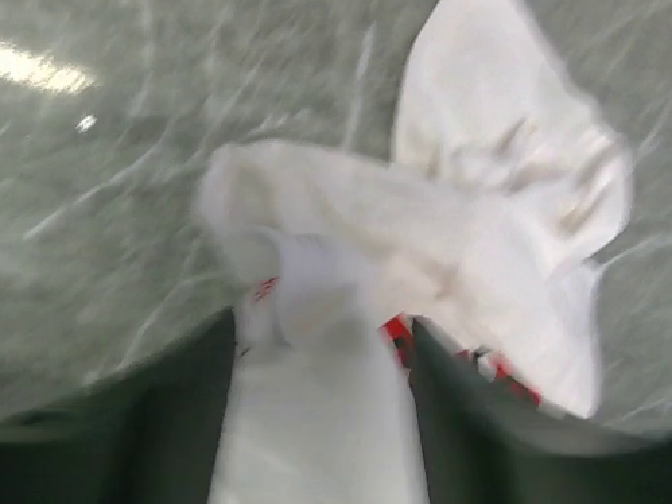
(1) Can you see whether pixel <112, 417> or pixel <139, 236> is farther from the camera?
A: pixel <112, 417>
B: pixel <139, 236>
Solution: B
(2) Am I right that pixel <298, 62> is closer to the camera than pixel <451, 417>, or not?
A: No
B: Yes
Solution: A
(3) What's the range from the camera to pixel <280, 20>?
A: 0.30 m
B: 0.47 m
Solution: A
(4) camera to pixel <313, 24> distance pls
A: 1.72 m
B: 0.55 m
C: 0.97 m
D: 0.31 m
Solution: D
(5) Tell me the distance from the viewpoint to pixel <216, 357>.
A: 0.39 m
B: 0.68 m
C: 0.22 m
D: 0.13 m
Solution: D
